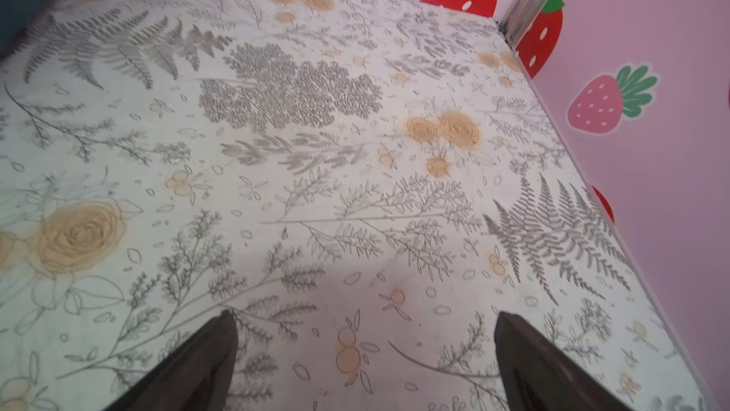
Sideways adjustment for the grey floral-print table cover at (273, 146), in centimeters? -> left 6.9
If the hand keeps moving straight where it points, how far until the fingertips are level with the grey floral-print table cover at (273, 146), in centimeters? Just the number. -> 13.5
